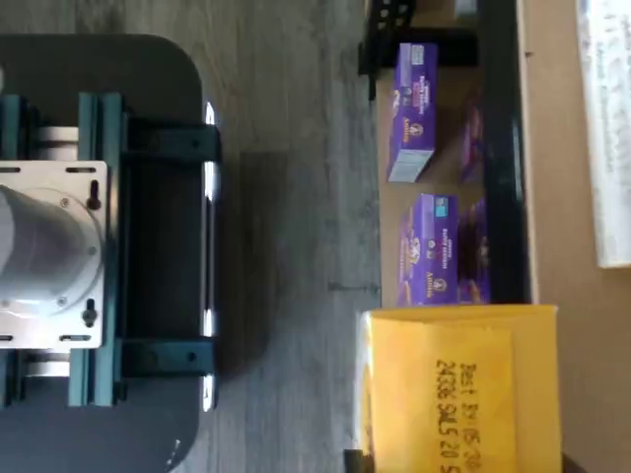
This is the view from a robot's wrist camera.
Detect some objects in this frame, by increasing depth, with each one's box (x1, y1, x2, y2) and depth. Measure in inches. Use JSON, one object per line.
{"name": "white box", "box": [577, 0, 631, 268], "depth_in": 10.4}
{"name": "black shelving unit", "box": [359, 0, 531, 304], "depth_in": 13.2}
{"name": "purple box", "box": [397, 194, 458, 306], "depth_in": 28.9}
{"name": "purple box", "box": [387, 43, 438, 182], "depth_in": 29.6}
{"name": "purple box", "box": [457, 199, 490, 304], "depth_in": 32.6}
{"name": "purple box", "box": [460, 92, 483, 182], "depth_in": 34.2}

